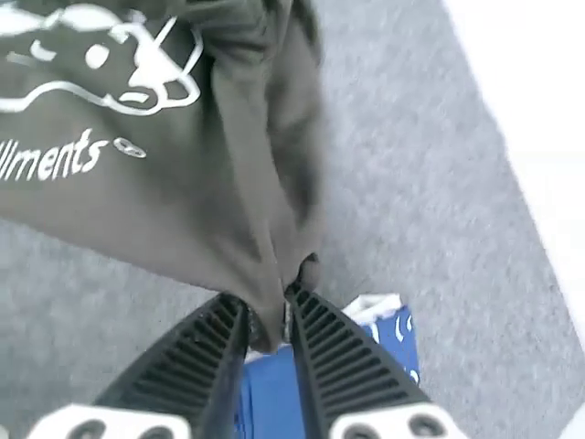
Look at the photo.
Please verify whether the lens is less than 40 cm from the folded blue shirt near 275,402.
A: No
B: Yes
B
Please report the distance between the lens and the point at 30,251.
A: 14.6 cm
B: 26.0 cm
B
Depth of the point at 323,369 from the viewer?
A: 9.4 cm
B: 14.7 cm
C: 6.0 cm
A
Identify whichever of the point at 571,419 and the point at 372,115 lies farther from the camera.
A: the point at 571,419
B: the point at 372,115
A
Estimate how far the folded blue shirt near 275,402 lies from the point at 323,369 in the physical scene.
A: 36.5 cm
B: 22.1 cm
B
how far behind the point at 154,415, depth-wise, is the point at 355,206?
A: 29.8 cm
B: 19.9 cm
A
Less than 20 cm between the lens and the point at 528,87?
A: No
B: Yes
A
